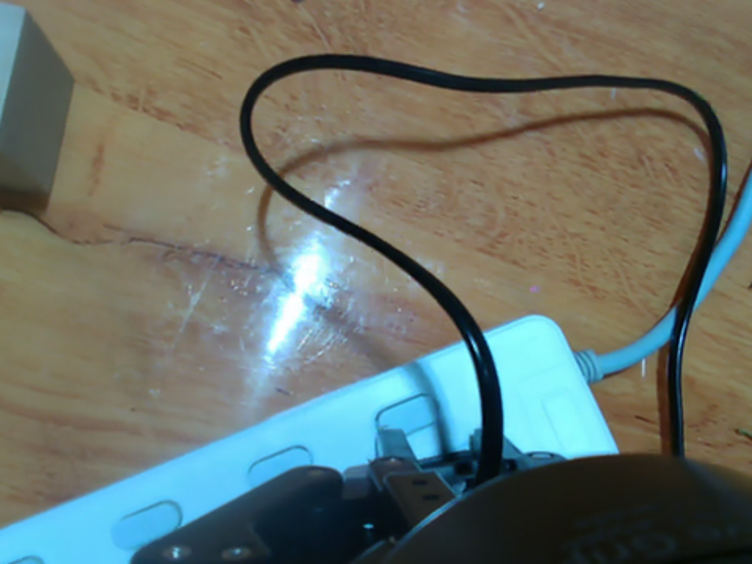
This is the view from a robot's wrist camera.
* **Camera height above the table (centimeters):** 26
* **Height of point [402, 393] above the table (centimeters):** 6
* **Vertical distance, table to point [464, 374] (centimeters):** 5
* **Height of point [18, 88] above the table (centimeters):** 4
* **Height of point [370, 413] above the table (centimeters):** 6
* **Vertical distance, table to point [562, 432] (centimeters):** 6
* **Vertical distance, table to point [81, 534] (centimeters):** 7
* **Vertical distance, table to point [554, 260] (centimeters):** 0
